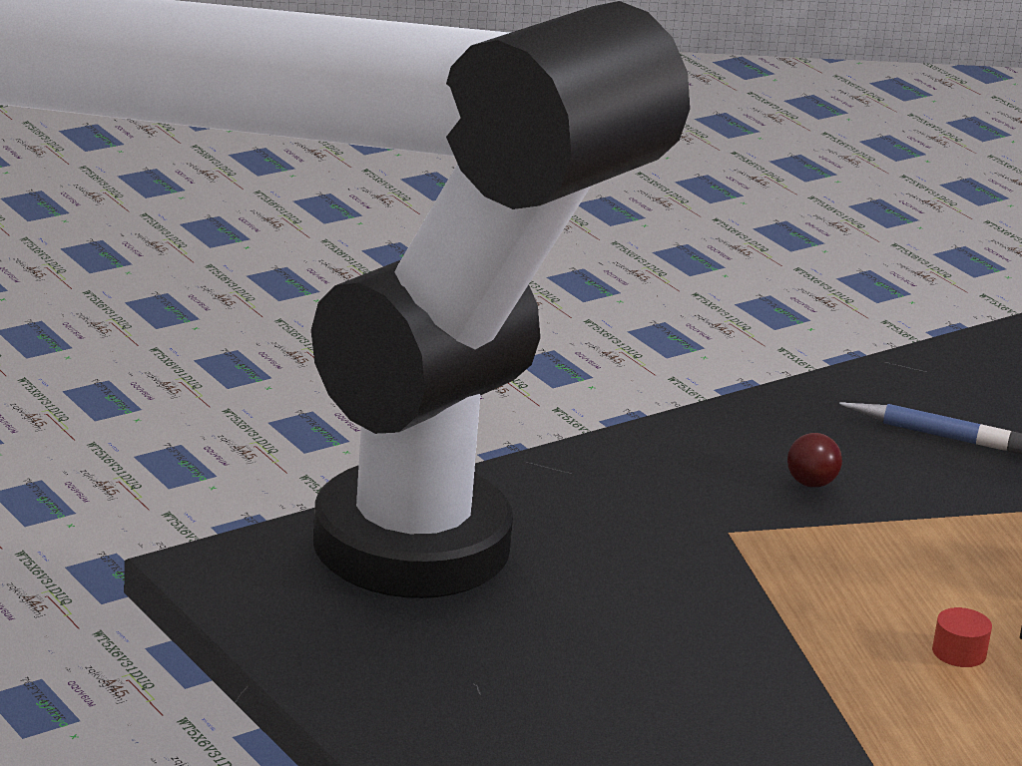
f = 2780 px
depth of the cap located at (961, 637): 1.80 m.
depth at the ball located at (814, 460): 1.98 m.
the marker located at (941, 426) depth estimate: 2.08 m.
